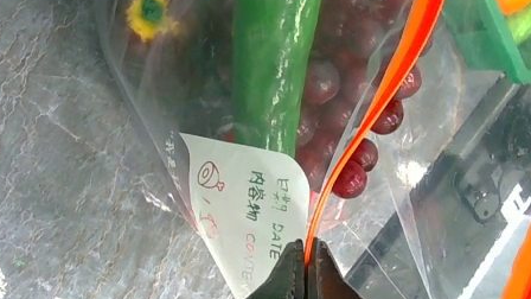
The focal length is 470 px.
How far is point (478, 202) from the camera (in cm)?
47.7
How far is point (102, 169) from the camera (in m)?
0.285
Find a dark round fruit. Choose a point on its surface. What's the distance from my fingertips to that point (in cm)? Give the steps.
Where the fingertips would meet: pixel (306, 251), depth ~ 14.9 cm
Dark round fruit: pixel (321, 81), depth ~ 22.5 cm
Forward = object depth - fingertip depth = 22.5 - 14.9 = 7.6 cm
Right of the fingertips ~ 0.7 cm
Down from the fingertips ~ -7.2 cm
Total distance = sqrt(forward**2 + right**2 + down**2) = sqrt(7.6**2 + 0.7**2 + (-7.2)**2) = 10.5 cm
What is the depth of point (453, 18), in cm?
40.4
